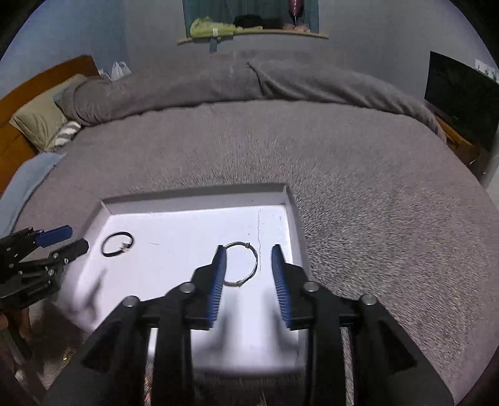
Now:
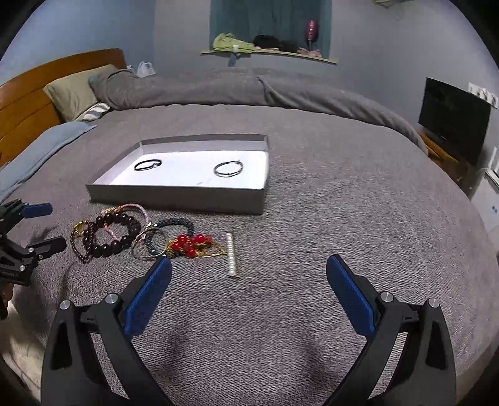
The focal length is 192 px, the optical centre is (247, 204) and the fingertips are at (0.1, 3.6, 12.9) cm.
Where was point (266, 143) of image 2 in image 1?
[286, 194]
